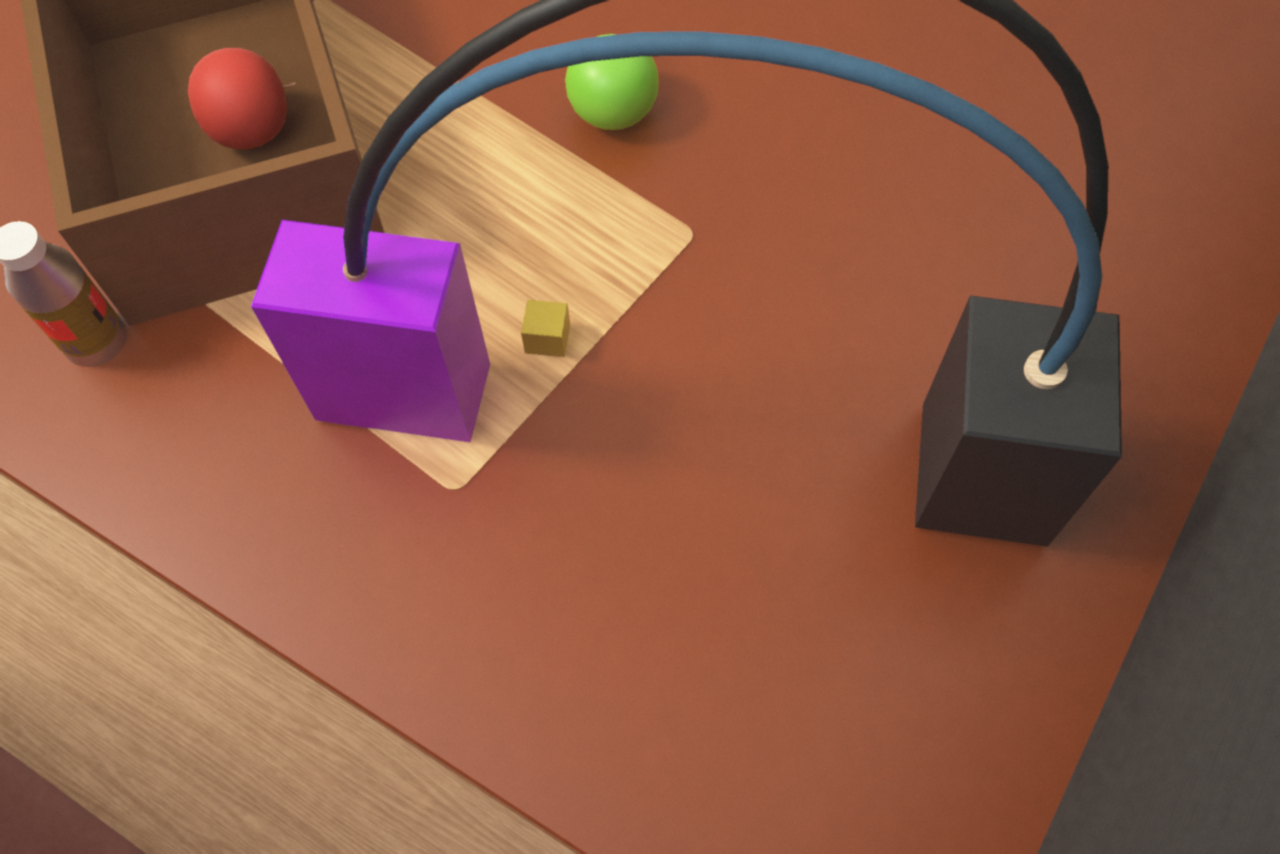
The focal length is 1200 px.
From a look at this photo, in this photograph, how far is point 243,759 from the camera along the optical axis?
1.36 metres

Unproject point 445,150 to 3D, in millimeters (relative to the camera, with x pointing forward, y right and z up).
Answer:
(962, -157, 223)

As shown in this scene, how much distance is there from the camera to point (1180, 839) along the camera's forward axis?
49.0cm

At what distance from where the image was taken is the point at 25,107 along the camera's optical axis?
990 mm

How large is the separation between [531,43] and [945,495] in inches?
20.96

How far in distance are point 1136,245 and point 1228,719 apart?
1.638ft

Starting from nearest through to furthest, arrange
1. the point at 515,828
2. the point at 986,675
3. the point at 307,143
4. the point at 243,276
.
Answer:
1. the point at 986,675
2. the point at 243,276
3. the point at 307,143
4. the point at 515,828

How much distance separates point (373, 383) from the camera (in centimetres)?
78.3

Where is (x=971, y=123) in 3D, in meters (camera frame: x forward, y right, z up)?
(0.558, 0.155, 0.142)

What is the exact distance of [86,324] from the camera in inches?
33.05

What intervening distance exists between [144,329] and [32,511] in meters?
0.74

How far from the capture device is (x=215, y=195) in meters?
0.81

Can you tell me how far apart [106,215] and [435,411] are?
0.25m

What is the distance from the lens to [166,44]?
1012mm

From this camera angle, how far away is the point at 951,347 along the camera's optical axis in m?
0.76

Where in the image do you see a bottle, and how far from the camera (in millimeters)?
[60, 297], 806 millimeters

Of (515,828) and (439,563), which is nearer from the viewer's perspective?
(439,563)

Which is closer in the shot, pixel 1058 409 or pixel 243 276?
pixel 1058 409
